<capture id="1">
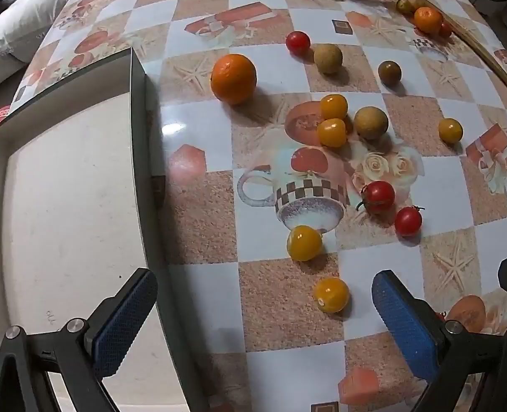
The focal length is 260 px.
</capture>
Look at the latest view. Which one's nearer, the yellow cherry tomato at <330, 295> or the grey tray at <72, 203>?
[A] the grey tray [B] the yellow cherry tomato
B
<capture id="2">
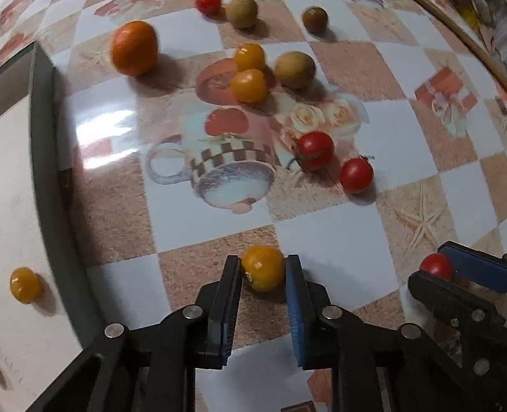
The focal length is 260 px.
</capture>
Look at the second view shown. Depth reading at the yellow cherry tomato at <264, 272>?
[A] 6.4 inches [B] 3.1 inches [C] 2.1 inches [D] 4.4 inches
D
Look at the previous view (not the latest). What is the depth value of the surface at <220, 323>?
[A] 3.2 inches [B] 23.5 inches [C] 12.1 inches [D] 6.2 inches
D
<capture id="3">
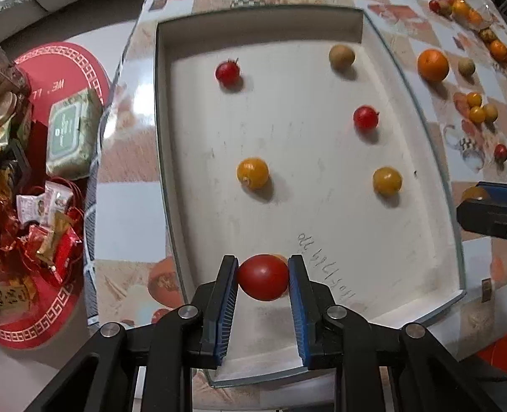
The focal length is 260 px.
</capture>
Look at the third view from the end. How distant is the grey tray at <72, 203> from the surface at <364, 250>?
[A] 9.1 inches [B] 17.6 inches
A
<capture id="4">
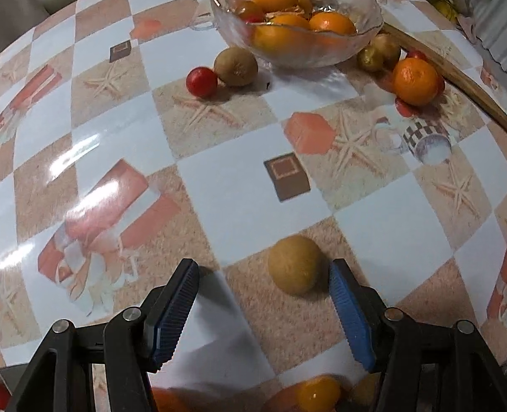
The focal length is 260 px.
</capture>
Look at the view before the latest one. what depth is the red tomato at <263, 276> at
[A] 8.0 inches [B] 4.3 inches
B
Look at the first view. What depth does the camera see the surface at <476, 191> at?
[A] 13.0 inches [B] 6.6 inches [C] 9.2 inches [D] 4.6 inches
B
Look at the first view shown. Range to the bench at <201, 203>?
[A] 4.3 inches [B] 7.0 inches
B
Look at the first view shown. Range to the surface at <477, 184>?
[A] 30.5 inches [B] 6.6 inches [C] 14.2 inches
B
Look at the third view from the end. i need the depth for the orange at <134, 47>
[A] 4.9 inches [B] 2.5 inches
A
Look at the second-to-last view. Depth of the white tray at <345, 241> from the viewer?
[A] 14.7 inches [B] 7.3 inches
B
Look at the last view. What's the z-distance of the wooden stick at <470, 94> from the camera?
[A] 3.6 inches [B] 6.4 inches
B
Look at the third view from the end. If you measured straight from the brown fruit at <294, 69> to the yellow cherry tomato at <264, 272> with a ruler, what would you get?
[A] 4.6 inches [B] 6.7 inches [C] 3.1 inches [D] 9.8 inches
A
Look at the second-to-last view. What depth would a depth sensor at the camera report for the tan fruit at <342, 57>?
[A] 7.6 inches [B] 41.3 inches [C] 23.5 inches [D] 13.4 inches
A
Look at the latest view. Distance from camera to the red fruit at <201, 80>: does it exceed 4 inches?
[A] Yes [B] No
A
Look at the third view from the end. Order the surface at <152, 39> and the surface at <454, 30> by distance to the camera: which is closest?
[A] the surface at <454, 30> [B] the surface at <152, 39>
B
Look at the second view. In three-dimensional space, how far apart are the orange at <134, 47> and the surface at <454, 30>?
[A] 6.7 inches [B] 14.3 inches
B
